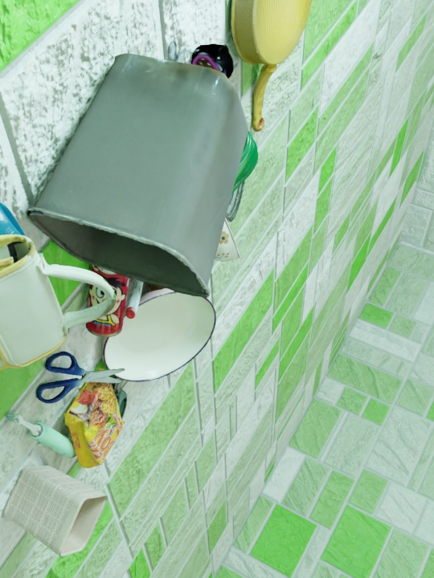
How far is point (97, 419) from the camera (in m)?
1.113
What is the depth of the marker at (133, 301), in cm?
106.9
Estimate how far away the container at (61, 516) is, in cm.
106.5
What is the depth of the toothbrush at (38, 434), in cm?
105.1
